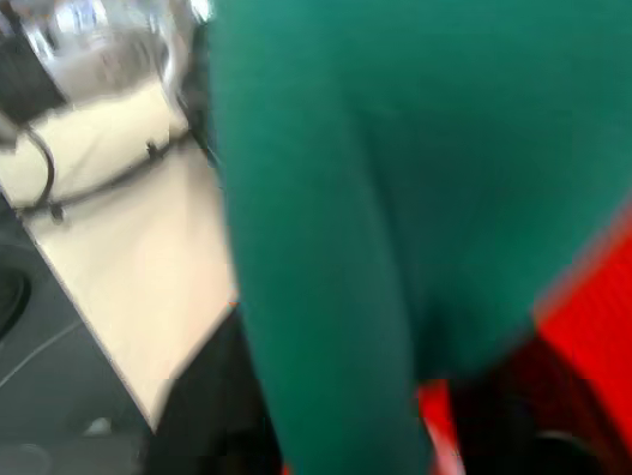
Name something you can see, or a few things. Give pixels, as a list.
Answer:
- teal band (354,198)

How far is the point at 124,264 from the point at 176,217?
1.83 inches

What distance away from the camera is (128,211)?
0.349 meters

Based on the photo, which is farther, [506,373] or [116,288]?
[116,288]

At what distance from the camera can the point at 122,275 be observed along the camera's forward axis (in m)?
0.307

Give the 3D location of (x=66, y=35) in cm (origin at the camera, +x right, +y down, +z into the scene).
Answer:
(-15.2, -12.4, 29.4)

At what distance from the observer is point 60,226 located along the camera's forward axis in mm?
358

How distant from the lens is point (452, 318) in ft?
0.206

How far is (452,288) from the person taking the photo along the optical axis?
2.44 inches

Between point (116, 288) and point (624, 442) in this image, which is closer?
point (624, 442)

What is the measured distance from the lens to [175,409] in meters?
0.061

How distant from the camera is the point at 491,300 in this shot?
6.2cm

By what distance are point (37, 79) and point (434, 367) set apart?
319 mm

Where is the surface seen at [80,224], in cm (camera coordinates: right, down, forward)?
(-17.3, -0.9, 35.3)

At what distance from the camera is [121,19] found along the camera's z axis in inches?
11.70

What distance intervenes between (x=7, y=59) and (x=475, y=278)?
32.8 cm

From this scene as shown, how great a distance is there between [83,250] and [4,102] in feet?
0.339
